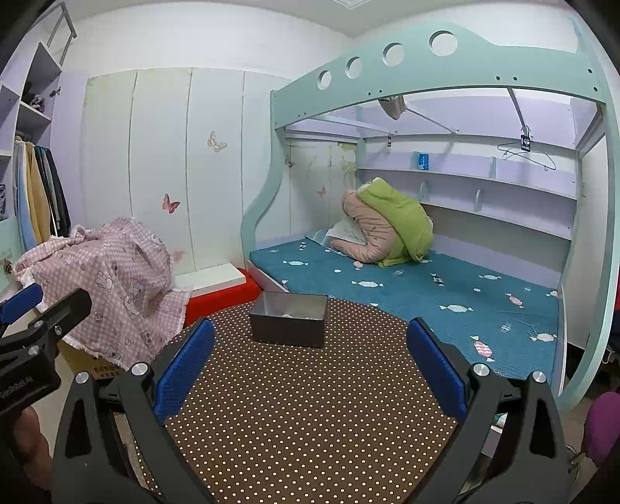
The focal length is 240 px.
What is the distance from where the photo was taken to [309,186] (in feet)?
6.363

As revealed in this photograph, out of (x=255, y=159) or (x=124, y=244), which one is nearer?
(x=124, y=244)

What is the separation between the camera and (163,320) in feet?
3.647

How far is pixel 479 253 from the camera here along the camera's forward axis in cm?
140.2

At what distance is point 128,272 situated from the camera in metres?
0.774

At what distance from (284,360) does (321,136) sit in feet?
6.047

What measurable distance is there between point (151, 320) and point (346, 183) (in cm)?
190.9

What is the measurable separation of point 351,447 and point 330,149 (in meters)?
2.069

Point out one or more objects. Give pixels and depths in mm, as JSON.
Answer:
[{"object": "small grey metal tin", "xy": [288, 318], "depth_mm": 418}]

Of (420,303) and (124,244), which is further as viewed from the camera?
(420,303)

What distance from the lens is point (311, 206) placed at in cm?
200.4

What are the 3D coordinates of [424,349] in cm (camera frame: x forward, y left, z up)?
(9.2, -5.2, -4.3)

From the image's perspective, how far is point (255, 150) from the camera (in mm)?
1593

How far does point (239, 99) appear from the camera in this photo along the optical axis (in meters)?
1.399

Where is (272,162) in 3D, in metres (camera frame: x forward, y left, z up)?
(1.681, 0.273, 0.673)

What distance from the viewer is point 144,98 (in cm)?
101.8

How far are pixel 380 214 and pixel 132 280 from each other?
1429 mm

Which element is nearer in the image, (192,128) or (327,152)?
(192,128)
